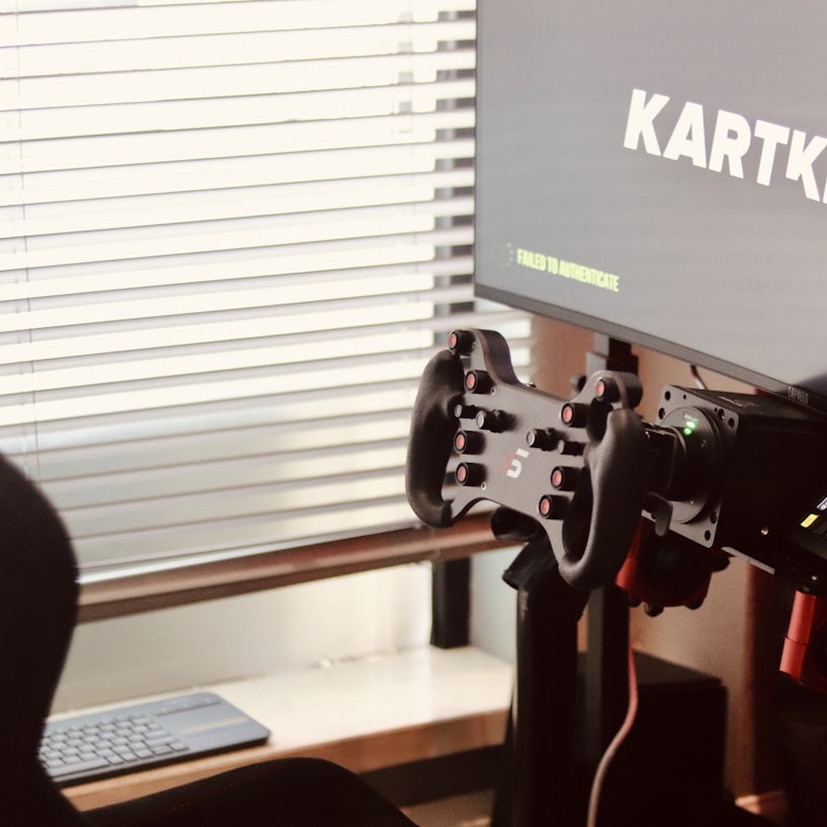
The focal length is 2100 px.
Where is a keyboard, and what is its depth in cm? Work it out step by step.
Pixel: (144, 737)
Edges: (38, 754), (263, 726)
Size in pixels = √((263 - 38)² + (754 - 726)²) = 227 px
True size ≈ 28.6 cm
Depth = focal length × true size / size in pixels = 2100 × 28.6 / 227 = 264.6 cm
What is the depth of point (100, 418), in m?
2.68
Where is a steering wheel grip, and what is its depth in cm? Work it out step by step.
Pixel: (605, 503)
Edges: (582, 586), (631, 410)
Size in pixels = √((631 - 582)² + (586 - 410)²) = 183 px
True size ≈ 17.0 cm
Depth = focal length × true size / size in pixels = 2100 × 17.0 / 183 = 195.1 cm
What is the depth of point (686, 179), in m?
2.26
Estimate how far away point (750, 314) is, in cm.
219.0
